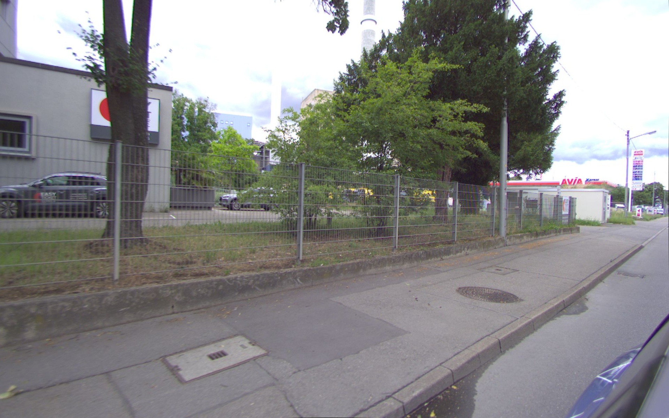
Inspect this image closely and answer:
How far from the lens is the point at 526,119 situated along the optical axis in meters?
11.3

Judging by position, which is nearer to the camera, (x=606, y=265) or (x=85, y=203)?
(x=85, y=203)

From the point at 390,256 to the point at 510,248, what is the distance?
204 inches

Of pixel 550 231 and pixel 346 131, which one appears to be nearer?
pixel 346 131

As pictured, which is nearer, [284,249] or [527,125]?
[284,249]

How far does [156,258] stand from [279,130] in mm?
4598

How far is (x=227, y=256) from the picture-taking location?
545 cm

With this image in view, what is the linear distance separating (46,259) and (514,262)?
8649 mm

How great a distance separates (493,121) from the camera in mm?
12110

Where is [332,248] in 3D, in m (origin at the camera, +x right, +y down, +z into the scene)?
(0.05, 0.81, 6.64)

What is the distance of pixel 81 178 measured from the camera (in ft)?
11.7

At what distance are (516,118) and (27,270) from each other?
13260mm

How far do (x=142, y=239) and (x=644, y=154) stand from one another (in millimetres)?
68978

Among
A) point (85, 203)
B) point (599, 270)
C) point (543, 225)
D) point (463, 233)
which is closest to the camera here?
point (85, 203)

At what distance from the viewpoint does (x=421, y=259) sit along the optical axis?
7393 millimetres

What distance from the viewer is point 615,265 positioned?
8423 mm

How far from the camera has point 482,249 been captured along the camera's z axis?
943cm

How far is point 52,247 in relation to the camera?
4620 millimetres

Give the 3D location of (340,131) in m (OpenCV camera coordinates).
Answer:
(0.28, -1.84, 9.00)

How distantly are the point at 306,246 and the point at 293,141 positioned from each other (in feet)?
12.8

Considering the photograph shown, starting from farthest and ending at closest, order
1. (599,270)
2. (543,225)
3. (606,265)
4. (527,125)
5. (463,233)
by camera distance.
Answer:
(543,225) → (527,125) → (463,233) → (606,265) → (599,270)

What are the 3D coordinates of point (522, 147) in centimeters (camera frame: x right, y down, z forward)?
(957, -275, 1723)

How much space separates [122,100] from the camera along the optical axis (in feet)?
15.1
